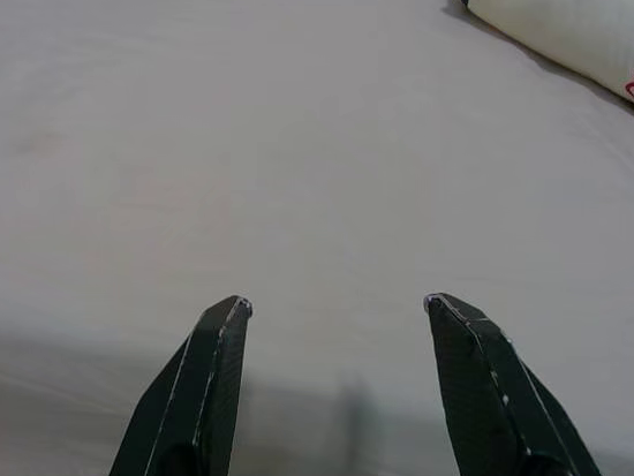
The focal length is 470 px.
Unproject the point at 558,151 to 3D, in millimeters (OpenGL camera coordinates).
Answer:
(162, 58, -319)

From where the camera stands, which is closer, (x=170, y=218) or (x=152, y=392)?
(x=152, y=392)

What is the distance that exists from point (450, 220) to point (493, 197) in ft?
0.121

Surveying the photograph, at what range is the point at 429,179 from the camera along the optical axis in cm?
29.4

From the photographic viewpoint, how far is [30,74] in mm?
341

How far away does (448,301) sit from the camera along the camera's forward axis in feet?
0.344

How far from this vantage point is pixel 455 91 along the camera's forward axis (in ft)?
1.162

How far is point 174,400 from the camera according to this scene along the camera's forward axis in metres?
0.073

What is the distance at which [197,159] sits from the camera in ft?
0.961

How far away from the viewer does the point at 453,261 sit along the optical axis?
0.256 metres

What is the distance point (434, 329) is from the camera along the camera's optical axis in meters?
0.110

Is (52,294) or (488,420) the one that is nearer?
(488,420)

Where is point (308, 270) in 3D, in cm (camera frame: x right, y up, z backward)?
(-0.4, -1.7, -24.8)

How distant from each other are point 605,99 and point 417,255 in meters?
0.223

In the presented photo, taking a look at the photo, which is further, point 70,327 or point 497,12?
point 497,12

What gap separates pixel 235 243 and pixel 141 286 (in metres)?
0.053

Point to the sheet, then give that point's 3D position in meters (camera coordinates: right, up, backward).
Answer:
(316, 129), at (0.000, 0.073, -0.316)
